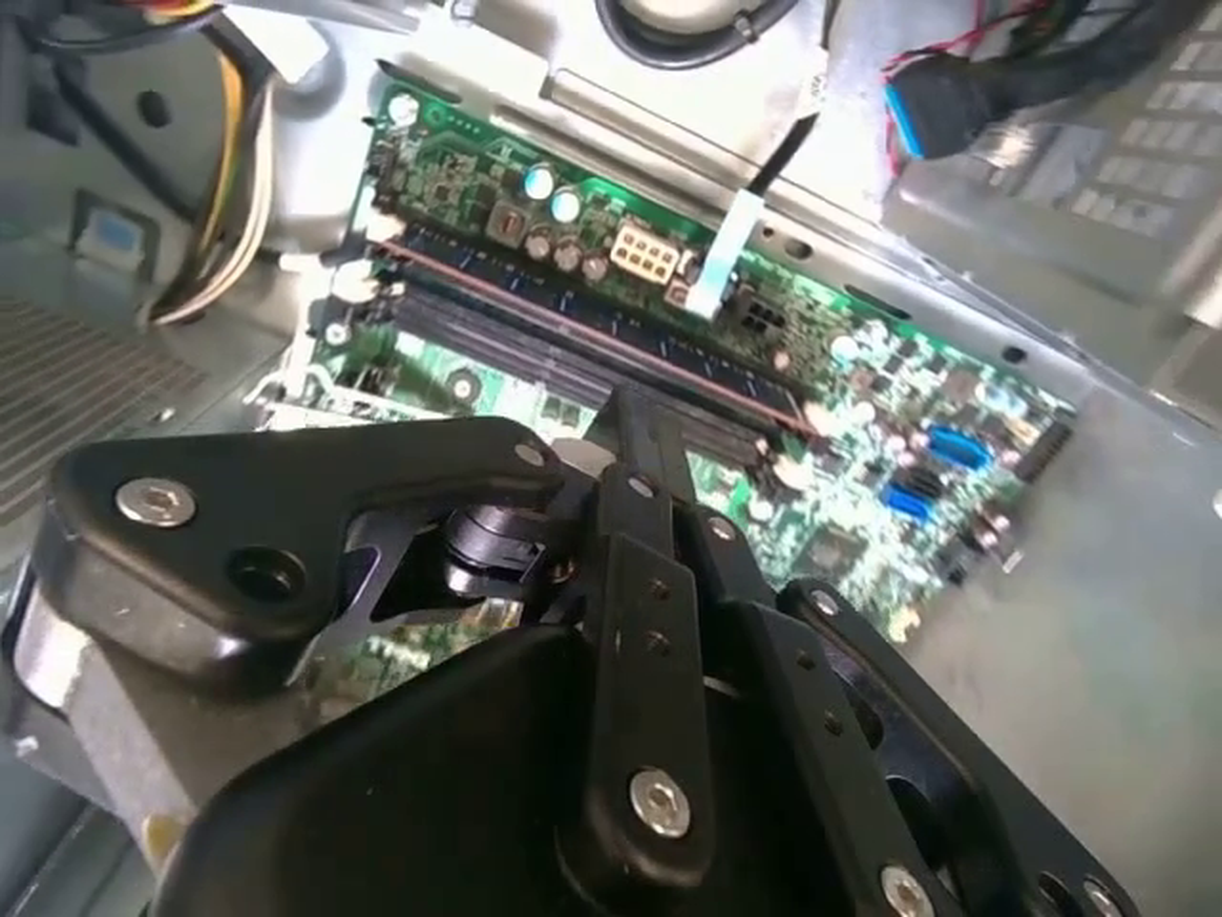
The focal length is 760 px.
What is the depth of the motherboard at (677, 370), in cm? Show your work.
Physical size ~ 23.3 cm
Endpoints: (367, 262), (1021, 491)
Size in pixels = sqrt((1021 - 367)**2 + (491 - 262)**2) = 693 px
Distance from the camera = focal length * physical size / size in pixels = 760 * 23.3 / 693 = 25.6 cm
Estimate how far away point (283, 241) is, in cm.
24.0
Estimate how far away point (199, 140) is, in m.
0.227
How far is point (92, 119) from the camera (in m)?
0.225
